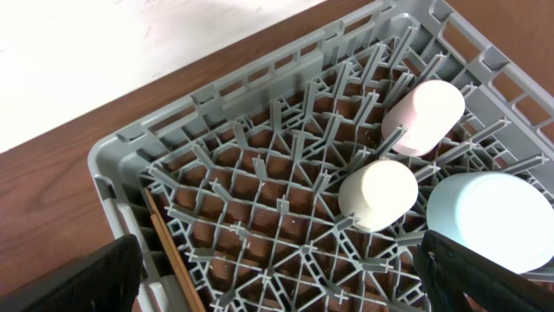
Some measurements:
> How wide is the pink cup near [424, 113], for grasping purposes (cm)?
~6.6 cm
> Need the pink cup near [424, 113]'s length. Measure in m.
~0.102 m
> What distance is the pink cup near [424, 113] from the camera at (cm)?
~31.0 cm
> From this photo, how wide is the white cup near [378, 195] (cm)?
~8.0 cm
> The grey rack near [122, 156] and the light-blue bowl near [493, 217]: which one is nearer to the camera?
The light-blue bowl
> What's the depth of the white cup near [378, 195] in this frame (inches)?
~10.9 in
